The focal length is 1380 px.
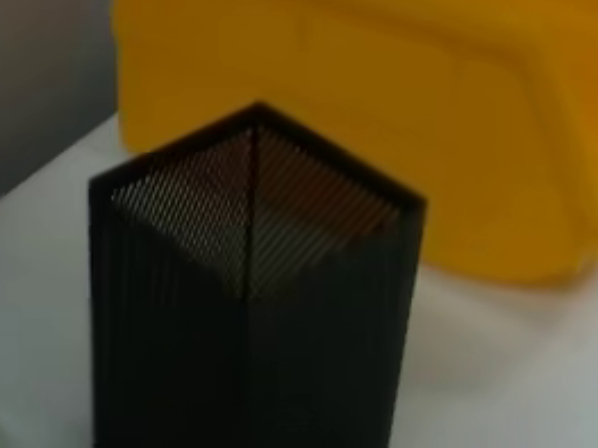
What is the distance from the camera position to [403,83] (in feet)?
1.65

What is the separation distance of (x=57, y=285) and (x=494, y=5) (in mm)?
225

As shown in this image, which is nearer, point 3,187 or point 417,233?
point 417,233

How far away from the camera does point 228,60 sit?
21.09 inches

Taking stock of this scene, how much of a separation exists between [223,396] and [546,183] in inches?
6.51

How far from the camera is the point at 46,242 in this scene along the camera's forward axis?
54.6 centimetres

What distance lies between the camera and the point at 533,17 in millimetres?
600

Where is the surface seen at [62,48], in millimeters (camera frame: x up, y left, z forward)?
(87, 116, 677)

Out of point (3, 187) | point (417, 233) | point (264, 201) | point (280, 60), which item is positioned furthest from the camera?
point (3, 187)

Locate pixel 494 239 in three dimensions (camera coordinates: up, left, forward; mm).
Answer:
(-6, -71, 524)

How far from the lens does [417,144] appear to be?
0.52 m

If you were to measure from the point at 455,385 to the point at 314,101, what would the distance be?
0.12 m

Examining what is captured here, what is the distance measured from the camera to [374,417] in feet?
1.44

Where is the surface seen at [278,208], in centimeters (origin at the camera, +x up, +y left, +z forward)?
(0.5, 0.6, 44.6)

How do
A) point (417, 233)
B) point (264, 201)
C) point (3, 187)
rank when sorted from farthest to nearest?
point (3, 187) → point (264, 201) → point (417, 233)

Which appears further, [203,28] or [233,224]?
[203,28]

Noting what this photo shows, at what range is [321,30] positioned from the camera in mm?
505

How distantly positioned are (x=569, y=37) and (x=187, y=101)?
16.1cm

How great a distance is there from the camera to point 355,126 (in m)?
0.53

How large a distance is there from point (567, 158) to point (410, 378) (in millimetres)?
94

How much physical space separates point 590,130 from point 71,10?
254mm

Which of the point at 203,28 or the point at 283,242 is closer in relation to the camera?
the point at 283,242

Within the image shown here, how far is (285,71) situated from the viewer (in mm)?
526
